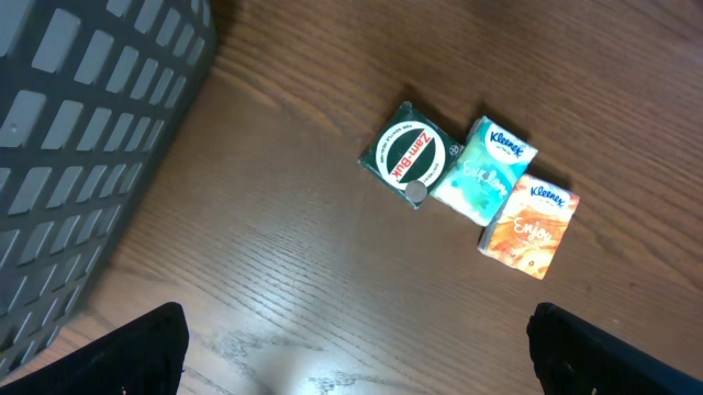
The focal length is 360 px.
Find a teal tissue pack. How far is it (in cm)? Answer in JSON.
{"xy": [475, 188], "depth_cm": 28.0}
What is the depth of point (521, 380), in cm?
32.0
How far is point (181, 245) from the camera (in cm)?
31.8
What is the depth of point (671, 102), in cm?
30.3
